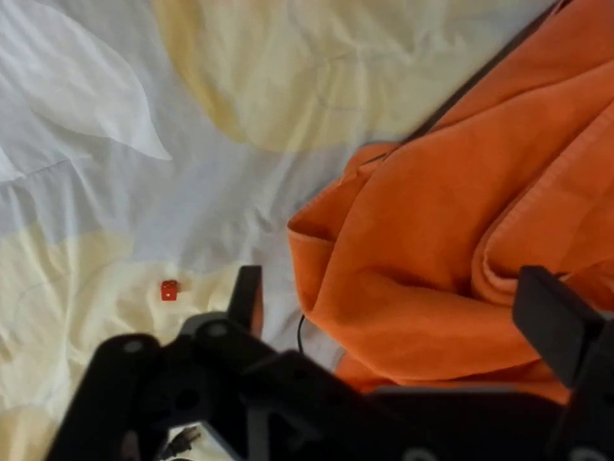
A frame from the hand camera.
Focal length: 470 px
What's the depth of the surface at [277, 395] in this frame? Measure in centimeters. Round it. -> Roughly 9 cm
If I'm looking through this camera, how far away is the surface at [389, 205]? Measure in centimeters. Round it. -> Roughly 45 cm
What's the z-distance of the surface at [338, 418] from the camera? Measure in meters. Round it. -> Roughly 0.08 m
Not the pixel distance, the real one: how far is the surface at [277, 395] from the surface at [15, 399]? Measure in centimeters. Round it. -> Roughly 58 cm
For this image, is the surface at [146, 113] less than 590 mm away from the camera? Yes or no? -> Yes
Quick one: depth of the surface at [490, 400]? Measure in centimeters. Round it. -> Roughly 9 cm
